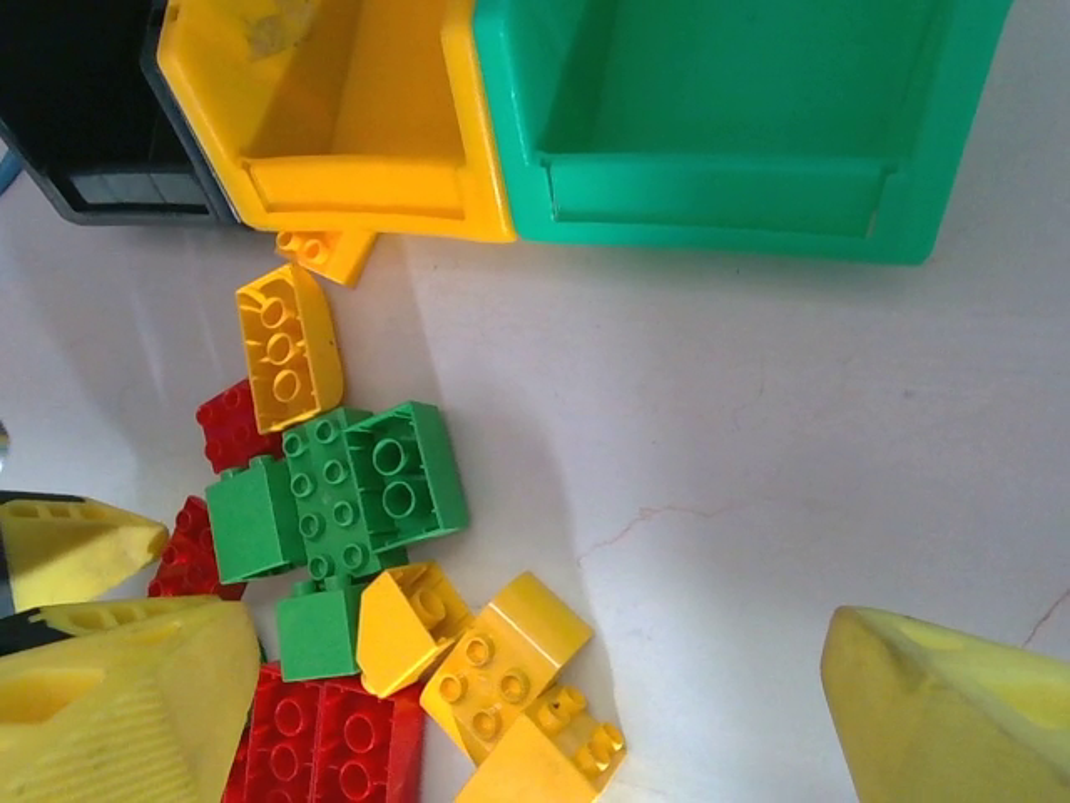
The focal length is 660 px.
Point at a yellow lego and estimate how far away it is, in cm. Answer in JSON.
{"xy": [288, 327], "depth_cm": 26.7}
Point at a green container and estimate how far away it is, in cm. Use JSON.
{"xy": [771, 126], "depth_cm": 21.6}
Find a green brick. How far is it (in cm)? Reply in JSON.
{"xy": [251, 502], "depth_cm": 24.7}
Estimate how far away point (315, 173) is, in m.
0.235
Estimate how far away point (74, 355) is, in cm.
34.6
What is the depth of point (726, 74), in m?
0.224
